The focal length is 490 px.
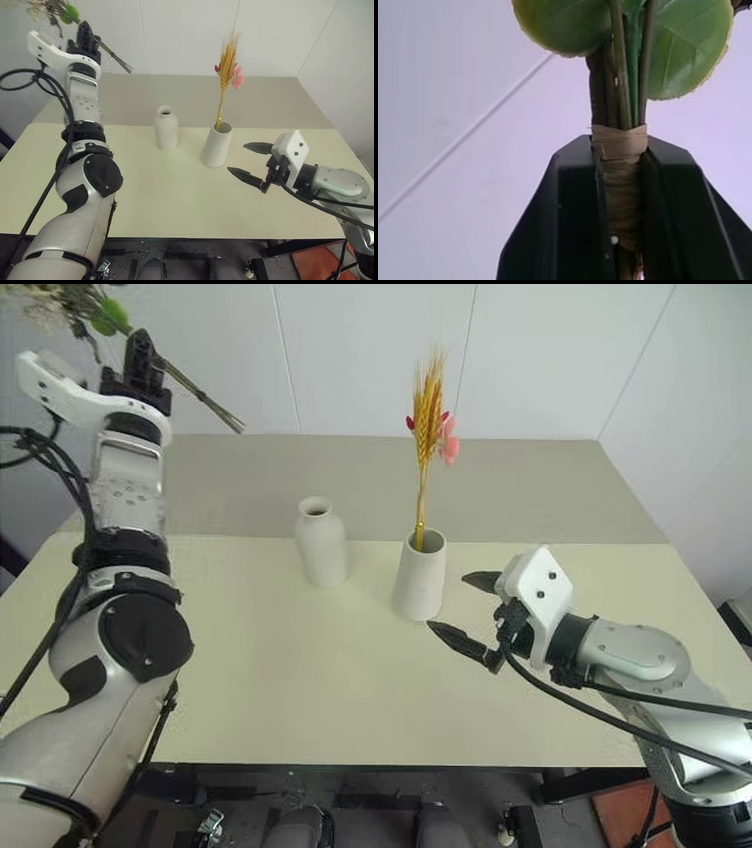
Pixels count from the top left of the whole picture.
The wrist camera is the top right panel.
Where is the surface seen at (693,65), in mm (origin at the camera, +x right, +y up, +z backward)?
(25, 15, -96)

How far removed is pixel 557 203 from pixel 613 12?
38 mm

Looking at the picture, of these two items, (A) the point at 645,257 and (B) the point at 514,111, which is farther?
(B) the point at 514,111

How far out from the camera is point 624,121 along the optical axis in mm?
93

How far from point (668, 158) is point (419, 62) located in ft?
1.487

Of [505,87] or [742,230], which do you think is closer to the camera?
[742,230]

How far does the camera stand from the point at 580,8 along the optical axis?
90 mm

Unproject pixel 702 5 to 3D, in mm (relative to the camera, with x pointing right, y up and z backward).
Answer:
(27, 27, -96)

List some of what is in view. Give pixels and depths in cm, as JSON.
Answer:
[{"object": "bushy rose bouquet", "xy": [627, 4], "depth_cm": 9.0}]

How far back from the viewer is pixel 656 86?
0.316ft

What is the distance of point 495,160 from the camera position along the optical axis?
1.784 ft

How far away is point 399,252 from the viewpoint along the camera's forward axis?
0.537 metres

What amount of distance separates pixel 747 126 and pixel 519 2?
0.519 metres

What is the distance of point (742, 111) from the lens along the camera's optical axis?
0.558 metres

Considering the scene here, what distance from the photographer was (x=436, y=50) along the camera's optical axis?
502mm

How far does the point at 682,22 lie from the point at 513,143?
0.456 metres

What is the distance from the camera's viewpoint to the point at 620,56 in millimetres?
91

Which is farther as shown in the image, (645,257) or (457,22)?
(457,22)
